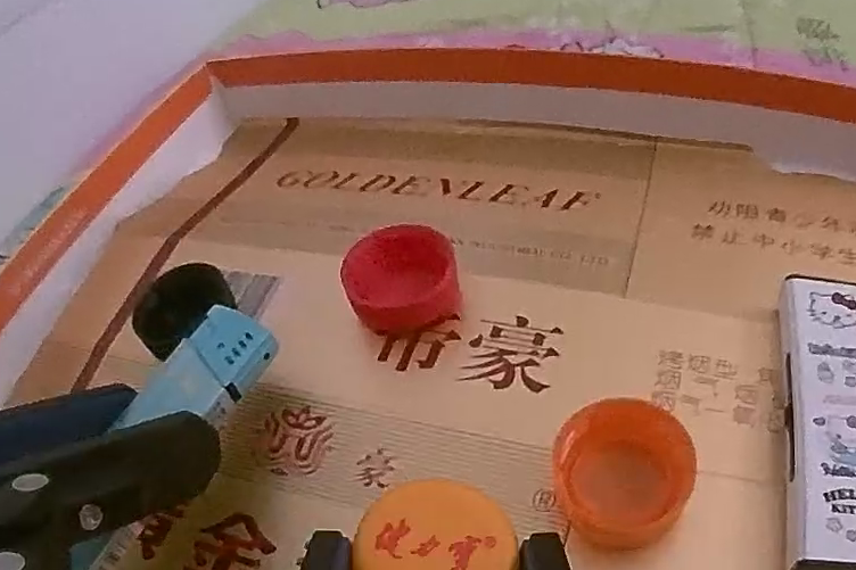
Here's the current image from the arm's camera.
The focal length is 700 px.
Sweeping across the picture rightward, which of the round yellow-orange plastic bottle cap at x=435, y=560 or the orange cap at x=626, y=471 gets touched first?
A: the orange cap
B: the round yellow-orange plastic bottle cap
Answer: B
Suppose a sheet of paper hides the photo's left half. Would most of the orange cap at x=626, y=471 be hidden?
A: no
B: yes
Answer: A
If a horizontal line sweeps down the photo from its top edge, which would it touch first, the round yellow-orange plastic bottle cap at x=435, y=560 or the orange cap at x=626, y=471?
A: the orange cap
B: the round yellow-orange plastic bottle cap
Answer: A
